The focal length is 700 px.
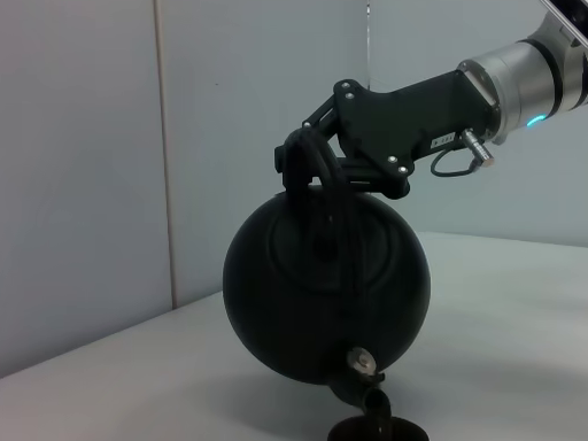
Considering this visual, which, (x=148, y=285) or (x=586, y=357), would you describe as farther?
(x=148, y=285)

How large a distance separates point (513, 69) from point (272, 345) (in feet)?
0.71

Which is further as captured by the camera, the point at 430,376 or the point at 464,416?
the point at 430,376

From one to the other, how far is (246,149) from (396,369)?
0.32 metres

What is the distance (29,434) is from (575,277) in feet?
1.77

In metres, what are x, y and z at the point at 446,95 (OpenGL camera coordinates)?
(0.092, 0.075, -0.420)

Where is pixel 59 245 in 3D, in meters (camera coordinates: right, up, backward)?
(-0.185, -0.019, -0.558)

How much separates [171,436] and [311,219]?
162 mm

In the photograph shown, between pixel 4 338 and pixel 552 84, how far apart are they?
0.42 metres

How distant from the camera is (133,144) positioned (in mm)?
609

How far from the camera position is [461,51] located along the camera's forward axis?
2.886 feet

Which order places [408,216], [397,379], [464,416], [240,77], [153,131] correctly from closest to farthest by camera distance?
[464,416] < [397,379] < [153,131] < [240,77] < [408,216]

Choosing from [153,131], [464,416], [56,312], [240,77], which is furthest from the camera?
[240,77]

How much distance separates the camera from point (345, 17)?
34.66 inches

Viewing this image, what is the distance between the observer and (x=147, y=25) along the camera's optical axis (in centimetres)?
60.8

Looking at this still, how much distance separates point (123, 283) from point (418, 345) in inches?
10.19

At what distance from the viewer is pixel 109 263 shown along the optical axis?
0.60m

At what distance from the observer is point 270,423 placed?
1.440ft

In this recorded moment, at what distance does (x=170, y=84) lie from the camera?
638 millimetres

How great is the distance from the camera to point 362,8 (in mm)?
914

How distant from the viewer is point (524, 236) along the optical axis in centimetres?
89.6

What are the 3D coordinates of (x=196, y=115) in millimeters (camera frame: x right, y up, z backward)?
(-93, 101, -671)
